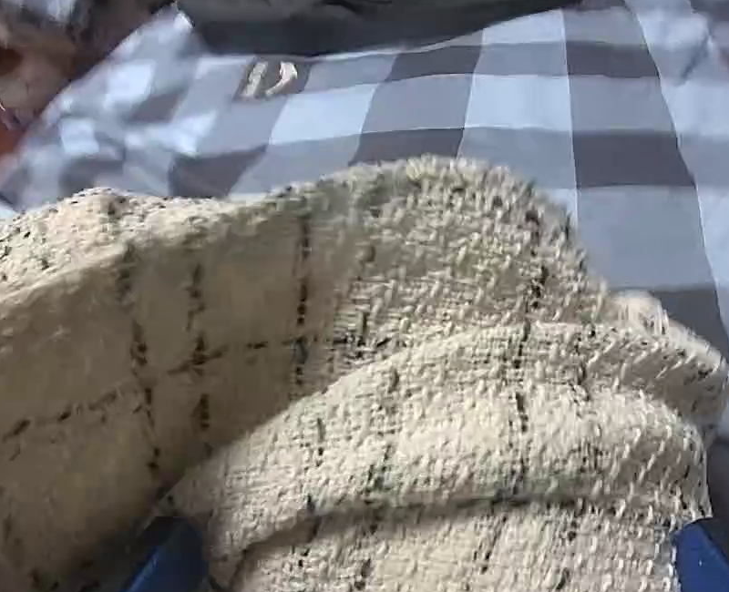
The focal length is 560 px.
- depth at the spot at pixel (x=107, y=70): 71.2 cm.
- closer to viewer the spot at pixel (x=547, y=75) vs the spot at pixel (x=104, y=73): The spot at pixel (x=547, y=75).
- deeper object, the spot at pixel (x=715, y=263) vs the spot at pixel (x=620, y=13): The spot at pixel (x=620, y=13).
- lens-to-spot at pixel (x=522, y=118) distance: 40.3 cm.
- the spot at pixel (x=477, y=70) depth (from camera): 46.3 cm.
